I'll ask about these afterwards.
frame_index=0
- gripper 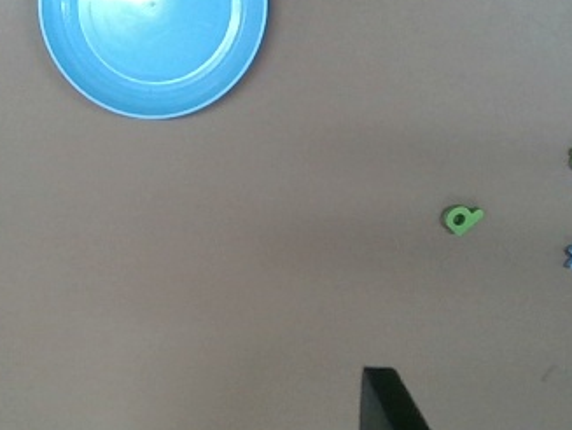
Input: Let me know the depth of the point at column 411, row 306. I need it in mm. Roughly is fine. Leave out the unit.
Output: 679
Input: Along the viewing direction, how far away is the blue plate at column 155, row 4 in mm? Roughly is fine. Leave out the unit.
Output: 579
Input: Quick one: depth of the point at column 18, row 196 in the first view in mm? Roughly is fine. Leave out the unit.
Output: 618
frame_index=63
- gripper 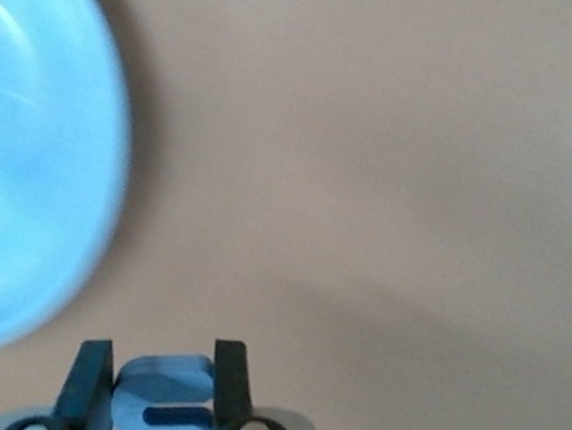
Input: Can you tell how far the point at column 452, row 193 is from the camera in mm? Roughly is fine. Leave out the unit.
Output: 261
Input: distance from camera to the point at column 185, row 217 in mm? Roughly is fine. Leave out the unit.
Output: 272
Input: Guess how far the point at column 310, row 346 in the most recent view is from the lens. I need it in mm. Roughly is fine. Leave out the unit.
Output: 283
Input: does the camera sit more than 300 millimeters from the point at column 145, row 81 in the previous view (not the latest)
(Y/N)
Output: Y
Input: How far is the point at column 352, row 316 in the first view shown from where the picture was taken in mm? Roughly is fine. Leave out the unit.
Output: 677
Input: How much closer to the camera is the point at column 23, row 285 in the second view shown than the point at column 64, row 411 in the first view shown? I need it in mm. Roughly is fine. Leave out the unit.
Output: 411
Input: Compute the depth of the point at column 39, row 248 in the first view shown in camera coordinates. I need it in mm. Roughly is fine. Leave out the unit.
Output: 633
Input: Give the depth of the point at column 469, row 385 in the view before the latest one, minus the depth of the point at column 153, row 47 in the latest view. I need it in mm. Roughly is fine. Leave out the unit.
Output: 451
